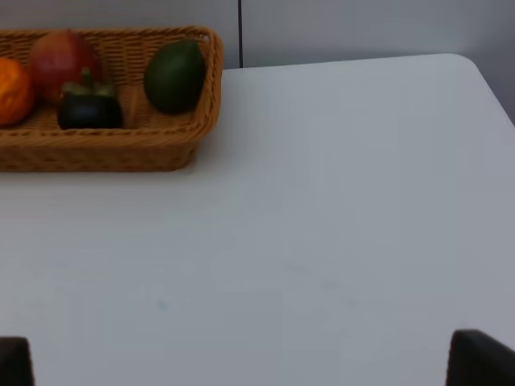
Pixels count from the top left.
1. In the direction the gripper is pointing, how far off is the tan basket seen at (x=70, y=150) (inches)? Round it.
16 in
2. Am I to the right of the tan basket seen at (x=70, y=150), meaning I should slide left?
Yes
